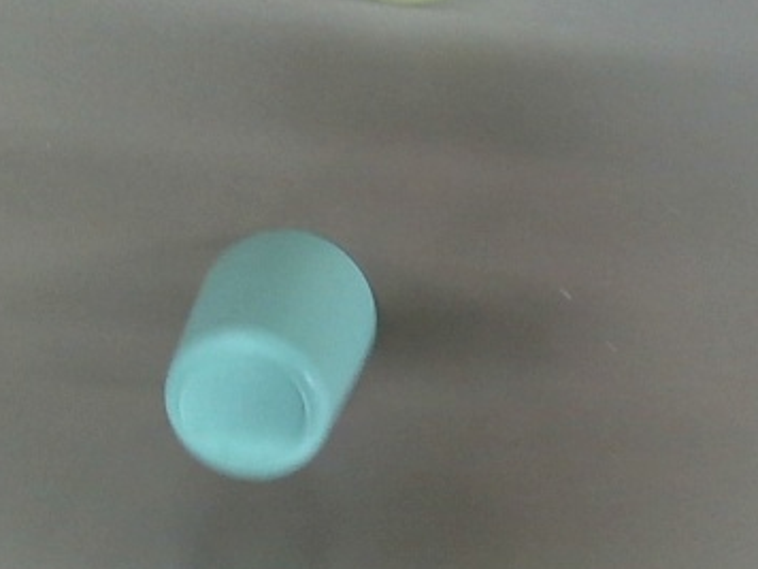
**Would you mind estimating how wide the pale blue cup located at (277, 339) is?
[A] 40 mm
[B] 61 mm**
B

**What depth does the camera see the pale blue cup located at (277, 339) at?
[A] 25 mm
[B] 122 mm
[C] 266 mm
[D] 56 mm**
C

